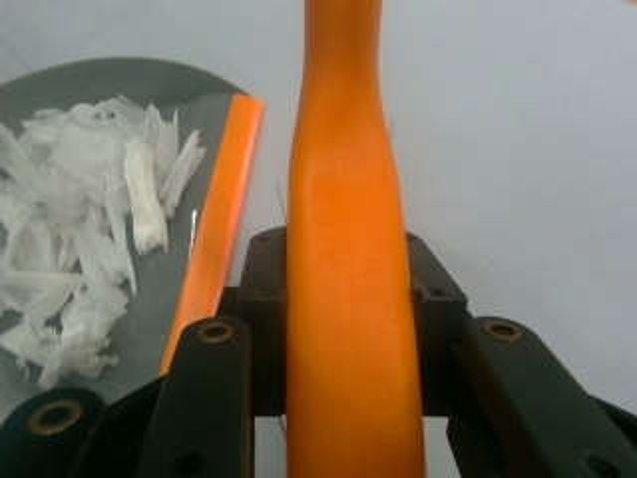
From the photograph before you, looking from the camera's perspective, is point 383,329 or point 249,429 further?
point 383,329

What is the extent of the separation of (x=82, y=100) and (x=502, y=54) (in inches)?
9.59

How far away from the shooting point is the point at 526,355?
0.222 ft

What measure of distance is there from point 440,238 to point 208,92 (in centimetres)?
15.7

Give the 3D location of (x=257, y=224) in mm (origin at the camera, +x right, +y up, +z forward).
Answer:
(-30, 7, 209)

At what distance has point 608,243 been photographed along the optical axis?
196mm

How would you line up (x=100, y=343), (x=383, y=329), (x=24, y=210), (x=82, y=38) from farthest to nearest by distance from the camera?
(x=82, y=38) → (x=24, y=210) → (x=100, y=343) → (x=383, y=329)

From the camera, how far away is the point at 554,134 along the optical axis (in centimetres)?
23.0

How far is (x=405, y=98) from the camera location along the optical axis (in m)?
0.250

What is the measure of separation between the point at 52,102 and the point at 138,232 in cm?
9.1

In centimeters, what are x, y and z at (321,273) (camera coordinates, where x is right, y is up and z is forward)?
(0.0, -0.6, 8.0)

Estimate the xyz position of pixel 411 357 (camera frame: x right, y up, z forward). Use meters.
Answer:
(0.016, -0.020, 0.075)

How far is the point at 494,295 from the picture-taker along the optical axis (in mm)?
186

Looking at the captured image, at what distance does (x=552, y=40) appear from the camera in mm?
269

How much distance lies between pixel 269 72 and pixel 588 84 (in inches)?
7.15

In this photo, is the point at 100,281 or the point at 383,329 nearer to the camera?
the point at 383,329

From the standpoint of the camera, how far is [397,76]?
0.851 feet

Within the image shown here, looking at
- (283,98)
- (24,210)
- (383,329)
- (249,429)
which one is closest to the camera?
(249,429)

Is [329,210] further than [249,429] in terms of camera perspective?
Yes

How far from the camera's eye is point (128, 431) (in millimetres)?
63

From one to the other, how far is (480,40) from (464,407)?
26.0cm

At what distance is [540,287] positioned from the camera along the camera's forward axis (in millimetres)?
187
